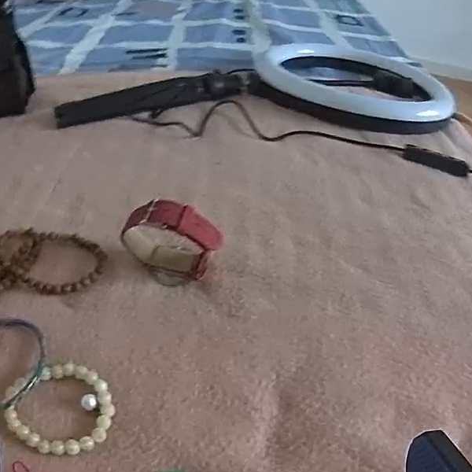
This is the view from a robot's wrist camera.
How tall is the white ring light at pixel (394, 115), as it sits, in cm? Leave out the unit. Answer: 3.5
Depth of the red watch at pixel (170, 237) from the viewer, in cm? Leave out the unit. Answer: 34.9
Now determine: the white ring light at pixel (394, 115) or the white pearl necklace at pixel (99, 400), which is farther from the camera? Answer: white ring light
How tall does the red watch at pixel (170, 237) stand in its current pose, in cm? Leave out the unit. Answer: 5.4
